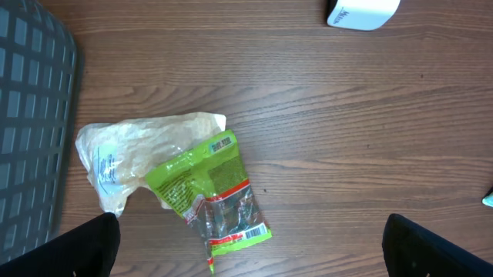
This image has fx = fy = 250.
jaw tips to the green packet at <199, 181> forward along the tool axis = 23 cm
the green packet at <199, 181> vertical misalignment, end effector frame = down: 14 cm
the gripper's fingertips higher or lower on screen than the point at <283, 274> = higher
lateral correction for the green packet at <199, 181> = left: 7 cm
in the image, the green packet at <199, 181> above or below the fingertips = above
